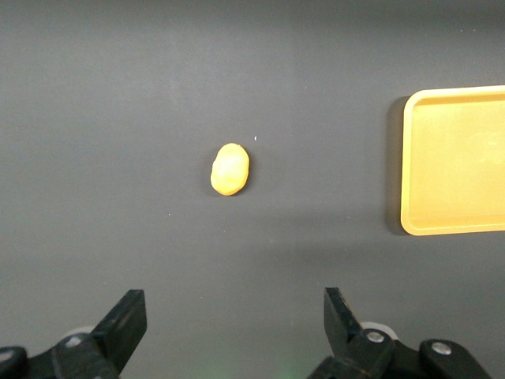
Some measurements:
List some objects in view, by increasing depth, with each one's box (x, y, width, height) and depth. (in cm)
- yellow oval object: [211, 143, 38, 53]; 52.1 cm
- yellow plastic tray: [401, 85, 104, 150]; 56.7 cm

